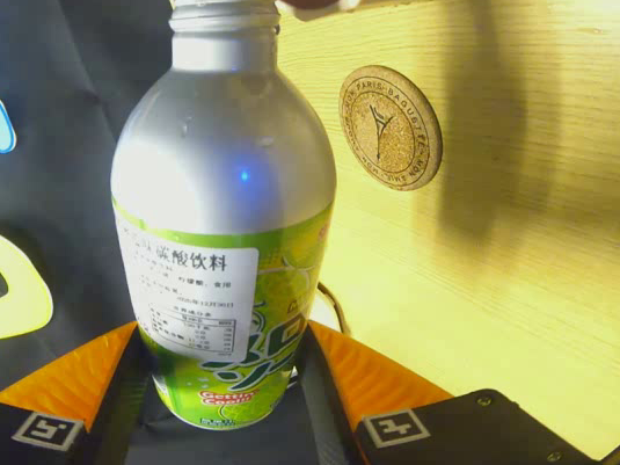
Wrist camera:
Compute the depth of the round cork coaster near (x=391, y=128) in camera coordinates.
about 26.6 cm

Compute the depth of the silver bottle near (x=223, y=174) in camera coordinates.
about 7.4 cm

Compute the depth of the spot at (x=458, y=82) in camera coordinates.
about 19.6 cm

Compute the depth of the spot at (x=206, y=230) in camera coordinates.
about 7.8 cm

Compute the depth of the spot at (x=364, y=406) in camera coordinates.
about 9.6 cm

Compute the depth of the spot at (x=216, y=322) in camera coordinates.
about 9.6 cm

